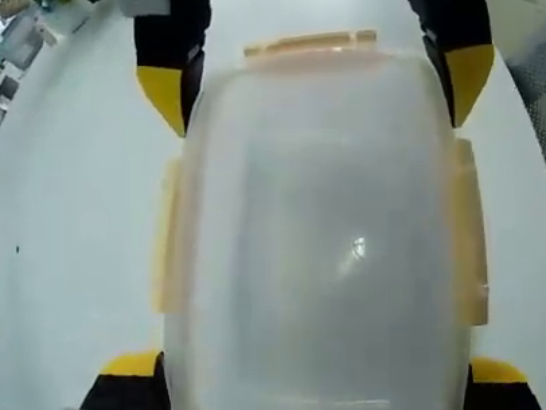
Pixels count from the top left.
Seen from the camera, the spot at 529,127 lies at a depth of 5.3 inches.
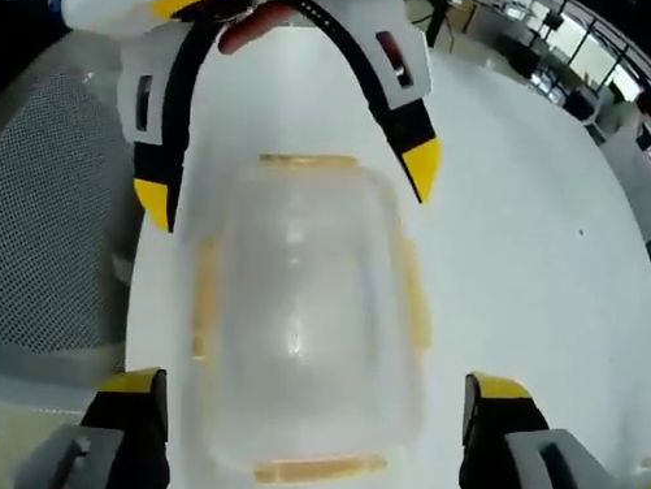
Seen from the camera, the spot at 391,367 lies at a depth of 7.4 inches.
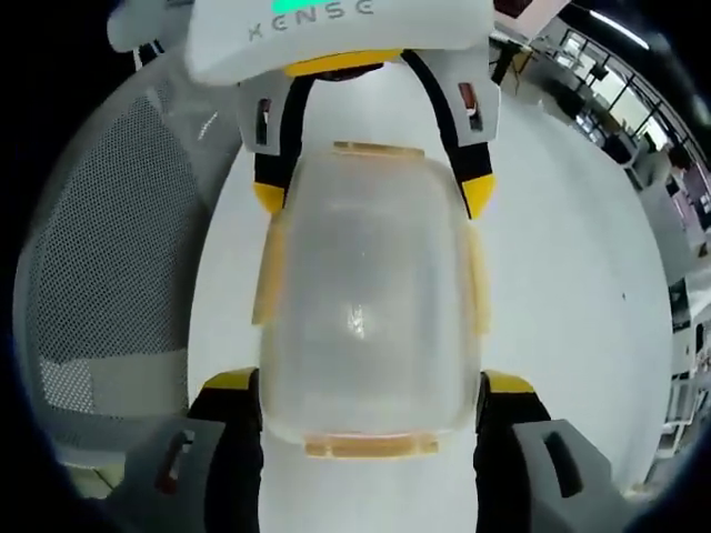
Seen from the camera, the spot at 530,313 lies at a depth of 7.5 inches.
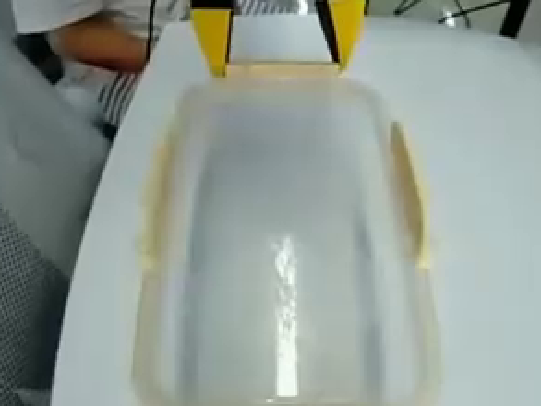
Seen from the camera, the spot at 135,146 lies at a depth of 12.2 inches.
